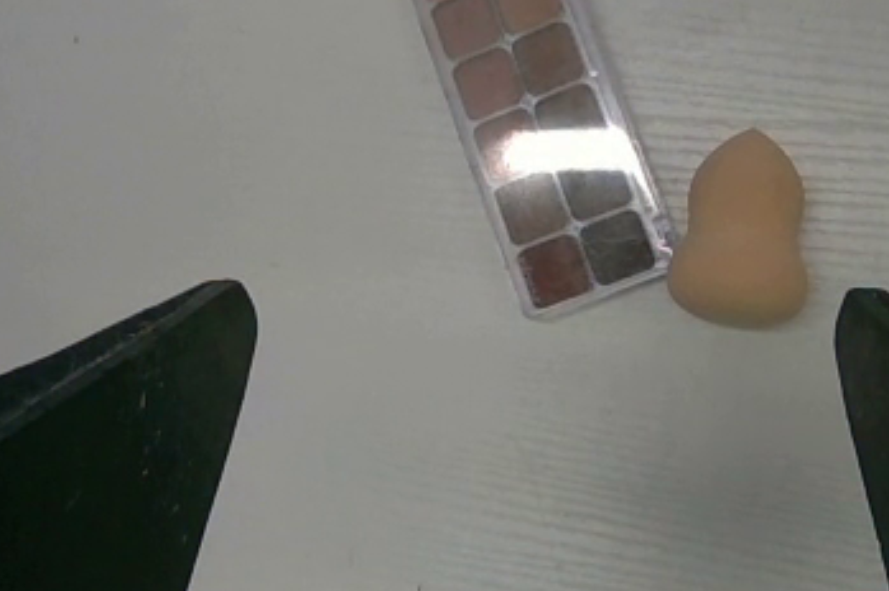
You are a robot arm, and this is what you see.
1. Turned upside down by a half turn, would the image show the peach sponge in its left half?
Yes.
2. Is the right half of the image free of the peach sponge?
No.
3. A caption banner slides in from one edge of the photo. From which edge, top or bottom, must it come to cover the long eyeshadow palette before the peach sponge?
Top.
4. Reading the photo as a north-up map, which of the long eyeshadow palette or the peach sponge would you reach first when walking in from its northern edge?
The long eyeshadow palette.
